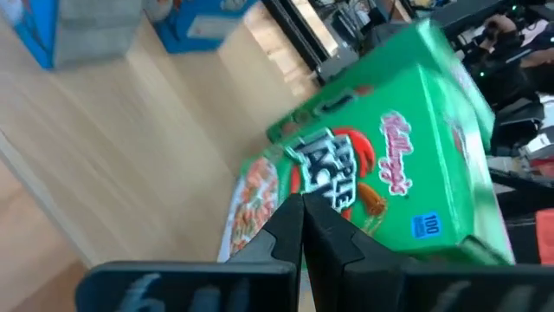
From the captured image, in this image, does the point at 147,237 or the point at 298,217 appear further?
the point at 147,237

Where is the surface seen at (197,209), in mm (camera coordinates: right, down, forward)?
(-46, 29, 160)

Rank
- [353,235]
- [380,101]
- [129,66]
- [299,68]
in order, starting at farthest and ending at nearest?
[299,68], [129,66], [380,101], [353,235]

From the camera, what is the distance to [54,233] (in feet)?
0.762

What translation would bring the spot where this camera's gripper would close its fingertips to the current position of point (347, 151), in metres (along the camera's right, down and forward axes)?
(0.020, -0.022, 0.015)

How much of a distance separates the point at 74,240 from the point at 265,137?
0.135 m

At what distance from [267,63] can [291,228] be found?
0.686 ft

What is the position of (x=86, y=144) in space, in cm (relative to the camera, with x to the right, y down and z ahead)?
(-9.4, -0.7, 13.6)

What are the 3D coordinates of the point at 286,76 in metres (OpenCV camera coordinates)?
(0.013, -0.153, 0.526)

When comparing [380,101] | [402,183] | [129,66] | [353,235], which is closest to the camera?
[353,235]

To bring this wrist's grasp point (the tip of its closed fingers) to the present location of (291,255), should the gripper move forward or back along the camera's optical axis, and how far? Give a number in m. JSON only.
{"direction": "back", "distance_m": 0.048}

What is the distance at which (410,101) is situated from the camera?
11.4 centimetres

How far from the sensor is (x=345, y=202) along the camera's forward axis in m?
0.115

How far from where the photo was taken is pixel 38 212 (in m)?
0.230

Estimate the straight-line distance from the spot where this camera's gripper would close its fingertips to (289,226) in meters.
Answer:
0.034

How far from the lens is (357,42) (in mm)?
2430

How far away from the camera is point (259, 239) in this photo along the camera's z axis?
68 millimetres

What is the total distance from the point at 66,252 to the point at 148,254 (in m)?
0.154

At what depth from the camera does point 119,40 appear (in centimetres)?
14.4

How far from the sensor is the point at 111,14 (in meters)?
0.124

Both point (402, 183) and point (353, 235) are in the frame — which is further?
point (402, 183)

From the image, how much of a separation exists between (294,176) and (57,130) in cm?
11.4

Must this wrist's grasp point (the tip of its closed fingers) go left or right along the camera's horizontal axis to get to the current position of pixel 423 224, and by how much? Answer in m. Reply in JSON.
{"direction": "right", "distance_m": 0.038}

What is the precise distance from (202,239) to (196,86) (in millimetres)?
103

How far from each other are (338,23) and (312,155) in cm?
256.7

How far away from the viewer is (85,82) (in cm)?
14.6

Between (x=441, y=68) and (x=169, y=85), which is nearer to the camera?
(x=441, y=68)
